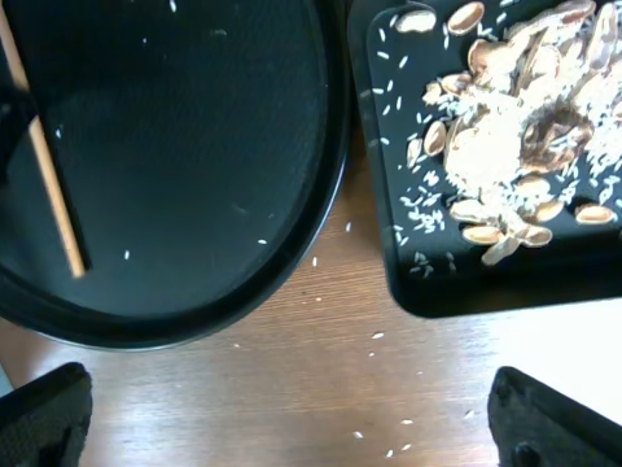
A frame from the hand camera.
1. Left or right: which way must the jaws travel to line up with the chopstick? Answer in JSON.
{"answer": "left"}
2. Tell me how much farther the gripper must advance to line up with the chopstick. (in inches) Answer in JSON.
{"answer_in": 8.6}
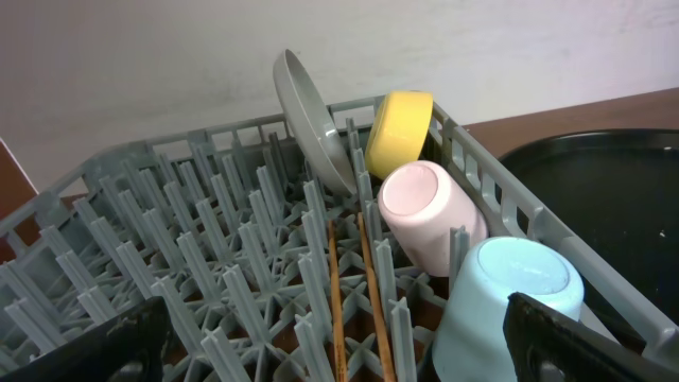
3. Left or right: which way must the jaws travel to line up with the yellow bowl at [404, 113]? Answer in JSON.
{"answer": "right"}
4. Tell me how much farther the gripper must advance to line up with the yellow bowl. (in inches) Answer in JSON.
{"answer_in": 11.5}
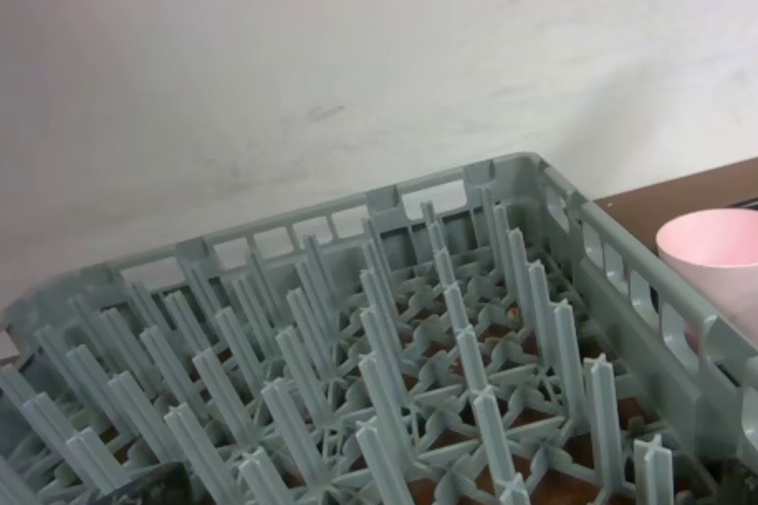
5. Left or right: which way must the jaws travel to line up with the pale pink cup? Answer in JSON.
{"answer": "right"}
6. Tell me how much farther the gripper must advance to line up with the pale pink cup. (in inches) Answer in JSON.
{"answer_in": 10.0}
